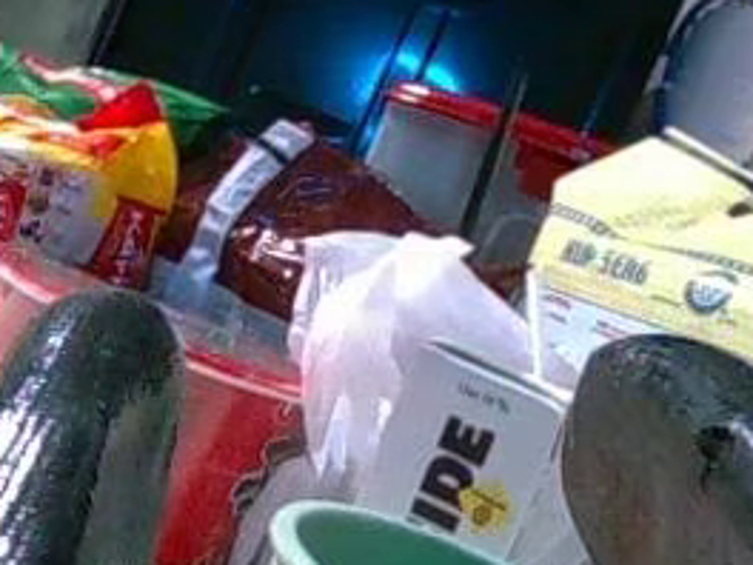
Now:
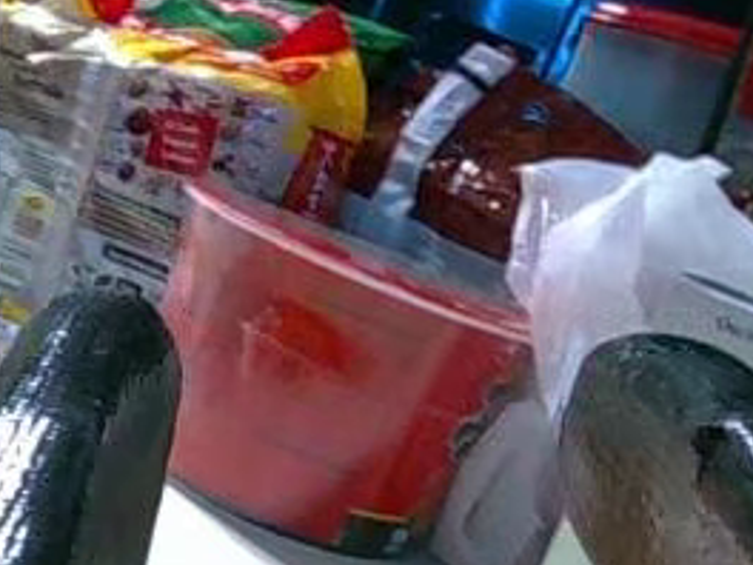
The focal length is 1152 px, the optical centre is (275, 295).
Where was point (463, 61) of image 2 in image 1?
[266, 135]
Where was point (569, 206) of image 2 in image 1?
[340, 277]
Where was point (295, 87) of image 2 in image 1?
[101, 158]
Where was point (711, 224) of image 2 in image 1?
[459, 295]
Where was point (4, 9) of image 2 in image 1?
out of view
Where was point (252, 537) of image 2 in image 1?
out of view
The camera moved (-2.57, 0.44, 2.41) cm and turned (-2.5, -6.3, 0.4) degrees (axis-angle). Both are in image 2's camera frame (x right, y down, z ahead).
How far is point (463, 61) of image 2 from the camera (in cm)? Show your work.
Match in image 1: (266, 135)
Lens distortion: small
Corrected for the turn = (266, 135) rotated by (2.5, 6.3, -0.4) degrees = (392, 82)
Parallax in x = 392 - 463 = -71 px
Pixels from centre = 392 - 275 = 117 px
Depth = (focal length × move right - pixels from centre × move ahead) / parallax = (1152 × (-2.57) - 117 × 2.41) / (-71) = (-2960.64 - 281.97) / (-71) = -3242.61 / (-71) = 45.7 cm
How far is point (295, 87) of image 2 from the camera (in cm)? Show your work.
Match in image 1: (101, 158)
Lens distortion: small
Corrected for the turn = (101, 158) rotated by (2.5, 6.3, -0.4) degrees = (227, 109)
Parallax in x = 227 - 295 = -68 px
Pixels from centre = 227 - 275 = -48 px
Depth = (focal length × move right - pixels from centre × move ahead) / parallax = (1152 × (-2.57) - (-48) × 2.41) / (-68) = (-2960.64 - (-115.68)) / (-68) = -2844.96 / (-68) = 41.8 cm
